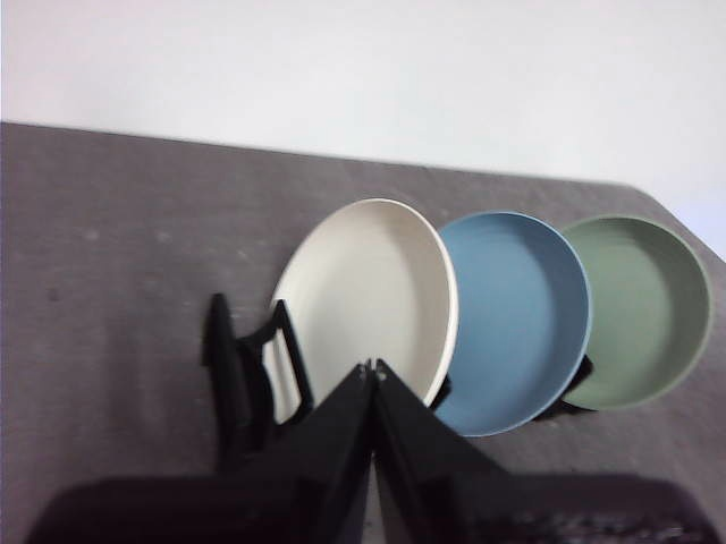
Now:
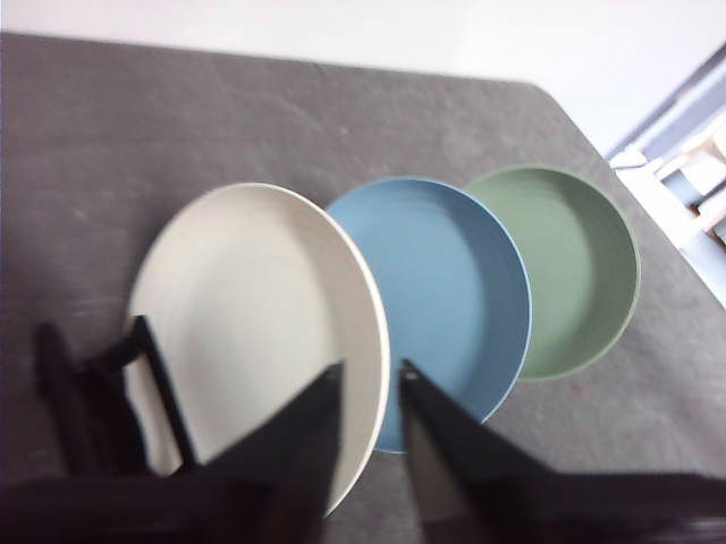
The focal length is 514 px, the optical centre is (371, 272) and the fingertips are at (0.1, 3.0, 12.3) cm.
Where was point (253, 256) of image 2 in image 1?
[363, 260]
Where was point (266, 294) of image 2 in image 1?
[370, 287]
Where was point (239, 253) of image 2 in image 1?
[353, 259]
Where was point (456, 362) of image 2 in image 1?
[530, 361]
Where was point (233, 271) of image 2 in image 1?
[347, 273]
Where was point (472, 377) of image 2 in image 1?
[542, 377]
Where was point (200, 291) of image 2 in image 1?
[323, 292]
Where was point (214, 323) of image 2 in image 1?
[331, 315]
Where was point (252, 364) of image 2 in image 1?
[357, 343]
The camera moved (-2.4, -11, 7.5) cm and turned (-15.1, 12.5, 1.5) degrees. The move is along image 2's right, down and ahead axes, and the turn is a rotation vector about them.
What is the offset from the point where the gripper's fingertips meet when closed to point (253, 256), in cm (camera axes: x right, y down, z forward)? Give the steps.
Match in image 1: (363, 260)
Lens distortion: small
Corrected for the turn = (363, 260) rotated by (15.1, -12.5, -1.5) degrees = (243, 119)
Disparity in y = 119 - 256 = -137 px
Pixels from centre = 119 - 272 = -153 px
Depth = (focal length × move down - pixels from centre × move ahead) / disparity = (514 × (-11) - (-153) × 7.5) / (-137) = (-5654 - (-1147.5)) / (-137) = -4506.5 / (-137) = 32.9 cm
Right of the camera = (x - centre x) × depth / focal length = (253 - 371) × 32.9 / 514 = -7.6 cm
Down from the camera = (y - centre y) × depth / focal length = (256 - 272) × 32.9 / 514 = -1.0 cm
From the fingertips = (right, down, depth) - fingertips = (-7.6, -1.0, 32.9) - (0.1, 3.0, 12.3) = (-7.7, -4.0, 20.6) cm
Is that point where the fingertips would close? no
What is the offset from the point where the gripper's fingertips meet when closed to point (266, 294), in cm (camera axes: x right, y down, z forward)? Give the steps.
Match in image 1: (370, 287)
Lens distortion: small
Corrected for the turn = (370, 287) rotated by (15.1, -12.5, -1.5) degrees = (252, 149)
Disparity in y = 149 - 294 = -145 px
Pixels from centre = 149 - 272 = -123 px
Depth = (focal length × move down - pixels from centre × move ahead) / disparity = (514 × (-11) - (-123) × 7.5) / (-145) = (-5654 - (-922.5)) / (-145) = -4731.5 / (-145) = 32.6 cm
Right of the camera = (x - centre x) × depth / focal length = (266 - 371) × 32.6 / 514 = -6.7 cm
Down from the camera = (y - centre y) × depth / focal length = (294 - 272) × 32.6 / 514 = 1.4 cm
From the fingertips = (right, down, depth) - fingertips = (-6.7, 1.4, 32.6) - (0.1, 3.0, 12.3) = (-6.8, -1.6, 20.3) cm
Is that point where the fingertips would close? no
